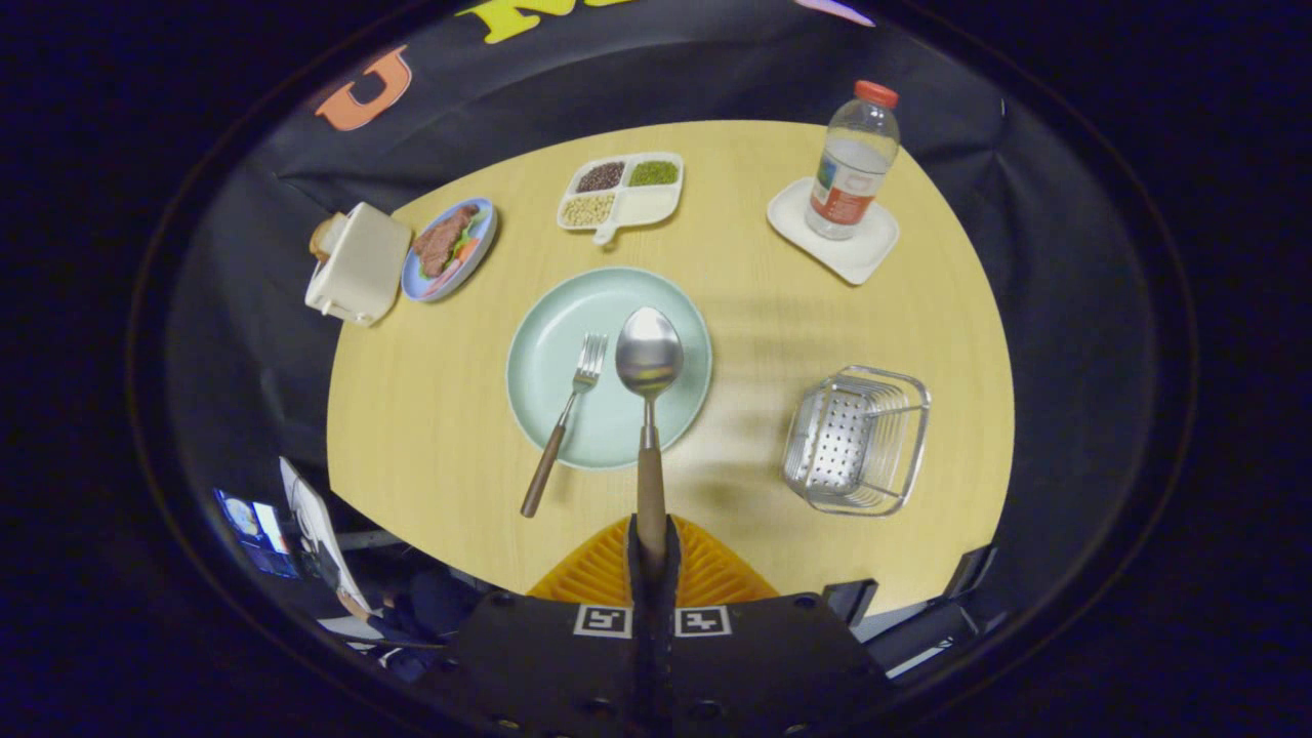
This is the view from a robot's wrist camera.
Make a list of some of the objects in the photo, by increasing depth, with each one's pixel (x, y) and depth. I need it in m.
1. metal wire basket: [855, 444]; 0.243 m
2. light green plate: [605, 423]; 0.295 m
3. fork with wooden handle: [591, 357]; 0.314 m
4. white divided tray: [648, 204]; 0.343 m
5. cooked meat: [434, 246]; 0.371 m
6. blue plate: [416, 286]; 0.390 m

